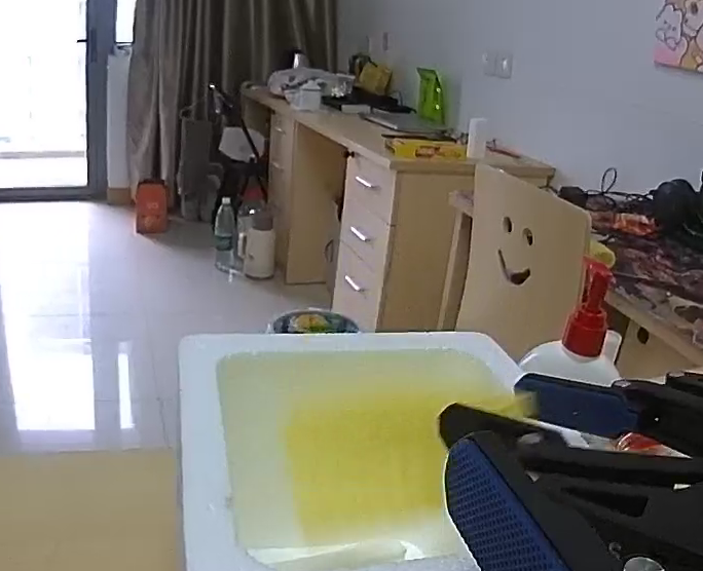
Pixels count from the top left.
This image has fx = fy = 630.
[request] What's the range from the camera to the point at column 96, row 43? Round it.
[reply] around 3.1 m
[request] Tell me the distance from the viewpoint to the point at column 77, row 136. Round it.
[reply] around 3.3 m
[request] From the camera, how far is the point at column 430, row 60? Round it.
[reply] around 2.5 m
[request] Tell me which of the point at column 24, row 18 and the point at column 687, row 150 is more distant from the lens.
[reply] the point at column 24, row 18
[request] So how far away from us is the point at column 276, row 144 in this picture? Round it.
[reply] around 2.7 m
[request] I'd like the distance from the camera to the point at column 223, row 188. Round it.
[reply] around 2.9 m
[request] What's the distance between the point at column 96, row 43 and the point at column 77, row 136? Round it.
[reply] around 0.6 m
